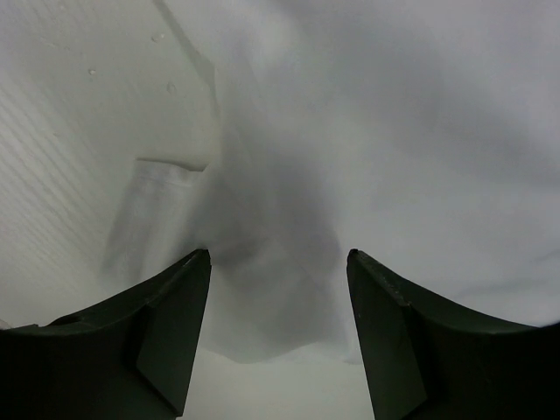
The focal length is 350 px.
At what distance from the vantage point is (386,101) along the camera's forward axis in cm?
13.9

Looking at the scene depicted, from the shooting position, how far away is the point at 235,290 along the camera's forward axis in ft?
0.628

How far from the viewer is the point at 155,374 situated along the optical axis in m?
0.088

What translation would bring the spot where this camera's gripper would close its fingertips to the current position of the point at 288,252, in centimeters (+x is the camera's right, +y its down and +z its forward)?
(0.6, 0.2, 3.3)

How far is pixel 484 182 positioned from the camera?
17.0 cm

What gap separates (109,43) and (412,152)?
128mm

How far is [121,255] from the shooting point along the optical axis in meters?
0.170

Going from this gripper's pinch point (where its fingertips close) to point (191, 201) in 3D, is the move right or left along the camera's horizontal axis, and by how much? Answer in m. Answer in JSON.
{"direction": "left", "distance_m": 0.039}

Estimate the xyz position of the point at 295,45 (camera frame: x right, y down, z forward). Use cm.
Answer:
(0.7, -5.8, 12.2)

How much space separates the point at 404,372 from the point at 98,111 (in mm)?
131

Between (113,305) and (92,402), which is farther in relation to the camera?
(113,305)

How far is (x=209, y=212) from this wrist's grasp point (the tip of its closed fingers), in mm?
38

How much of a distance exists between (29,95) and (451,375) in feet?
0.494

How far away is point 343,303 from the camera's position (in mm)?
214

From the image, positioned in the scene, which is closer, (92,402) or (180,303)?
(92,402)

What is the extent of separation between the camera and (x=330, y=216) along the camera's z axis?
17.2 centimetres

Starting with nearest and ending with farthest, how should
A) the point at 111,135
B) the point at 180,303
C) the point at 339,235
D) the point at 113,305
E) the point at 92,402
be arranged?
the point at 92,402 → the point at 113,305 → the point at 180,303 → the point at 111,135 → the point at 339,235

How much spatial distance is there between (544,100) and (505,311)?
0.160 metres

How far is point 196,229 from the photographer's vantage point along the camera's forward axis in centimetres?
16.4

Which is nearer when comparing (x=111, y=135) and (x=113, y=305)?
(x=113, y=305)

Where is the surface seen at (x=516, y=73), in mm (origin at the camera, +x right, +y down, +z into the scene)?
(97, -55, 138)

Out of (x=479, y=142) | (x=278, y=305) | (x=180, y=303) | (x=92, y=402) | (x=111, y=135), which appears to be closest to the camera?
(x=92, y=402)

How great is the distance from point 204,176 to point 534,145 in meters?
0.154

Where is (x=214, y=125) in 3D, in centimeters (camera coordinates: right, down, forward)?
(-2.5, -3.3, 13.7)

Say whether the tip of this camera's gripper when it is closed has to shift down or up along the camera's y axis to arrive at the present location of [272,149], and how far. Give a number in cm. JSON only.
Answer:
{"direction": "up", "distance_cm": 4.6}

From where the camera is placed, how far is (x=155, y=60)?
0.392 ft

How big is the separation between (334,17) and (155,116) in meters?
0.075
